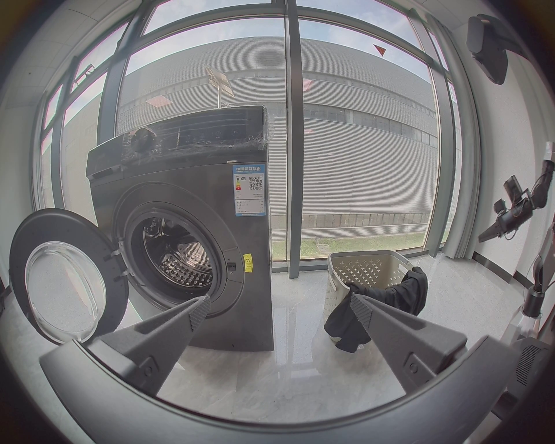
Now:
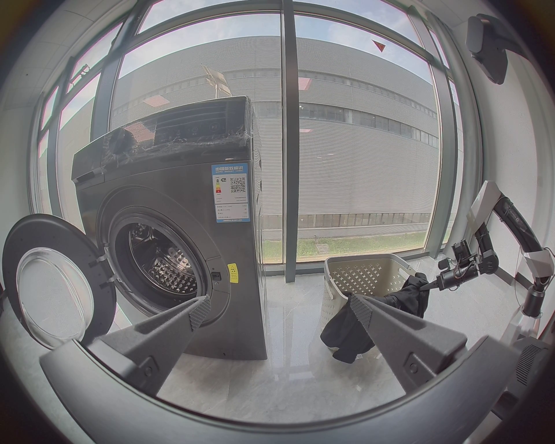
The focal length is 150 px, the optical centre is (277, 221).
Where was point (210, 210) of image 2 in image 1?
[230, 204]
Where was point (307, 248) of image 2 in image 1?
[308, 248]
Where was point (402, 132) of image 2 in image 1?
[402, 132]
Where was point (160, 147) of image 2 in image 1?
[184, 148]
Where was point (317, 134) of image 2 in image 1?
[319, 134]
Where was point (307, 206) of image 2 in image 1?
[309, 206]
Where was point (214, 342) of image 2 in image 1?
[224, 333]
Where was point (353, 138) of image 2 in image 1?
[354, 140]
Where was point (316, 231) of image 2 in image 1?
[317, 231]
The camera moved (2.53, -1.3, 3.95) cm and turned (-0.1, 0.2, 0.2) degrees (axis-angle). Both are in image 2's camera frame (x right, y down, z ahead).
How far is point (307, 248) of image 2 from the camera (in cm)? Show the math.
Same point in image 1: (308, 248)
Lens distortion: small
Without the rotation = (308, 248) rotated by (0.1, -0.2, -0.2) degrees = (308, 248)
Parallax in x = 308 - 307 = 1 px, too small to triangulate
Depth by eye ~ 106.5 cm
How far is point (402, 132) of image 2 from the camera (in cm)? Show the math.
Same point in image 1: (402, 132)
Lens distortion: too large to triangulate
Depth by eye ~ 82.0 cm
